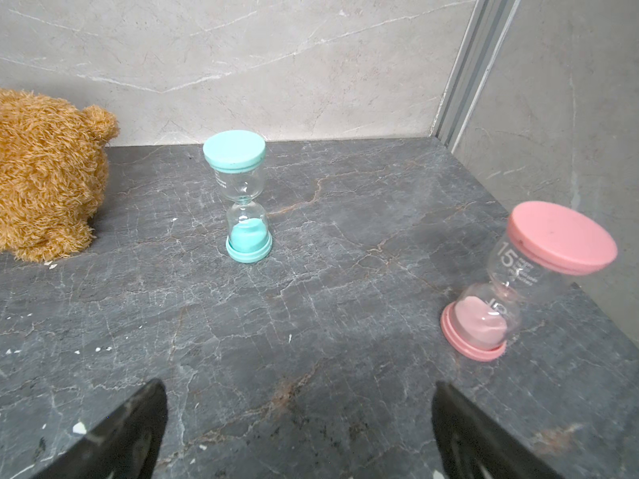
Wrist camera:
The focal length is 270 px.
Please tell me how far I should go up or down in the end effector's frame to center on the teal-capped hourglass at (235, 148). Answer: Up 5.7 cm
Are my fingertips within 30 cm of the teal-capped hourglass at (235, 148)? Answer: Yes
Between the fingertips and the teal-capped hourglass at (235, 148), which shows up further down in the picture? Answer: The fingertips
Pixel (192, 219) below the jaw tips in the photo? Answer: No
